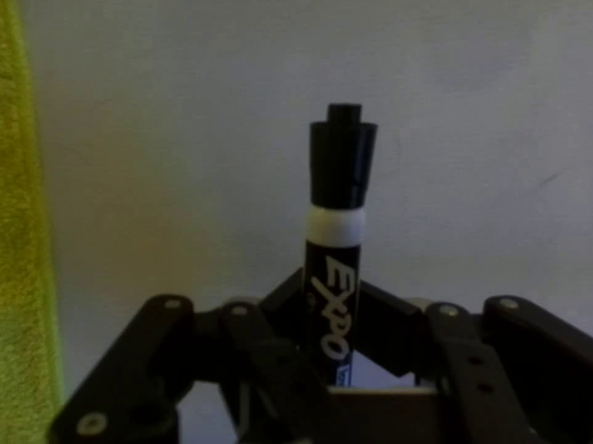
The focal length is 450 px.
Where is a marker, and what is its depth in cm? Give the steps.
Pixel: (336, 228)
Endpoints: (306, 241), (360, 246)
Span in pixels = √((360 - 306)² + (246 - 241)²) = 54 px
Physical span ≈ 1.5 cm
Distance from the camera = focal length × physical span / span in pixels = 450 × 1.5 / 54 = 12.5 cm
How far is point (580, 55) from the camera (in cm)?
16.7
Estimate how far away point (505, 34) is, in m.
0.167
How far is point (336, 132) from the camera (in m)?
0.121
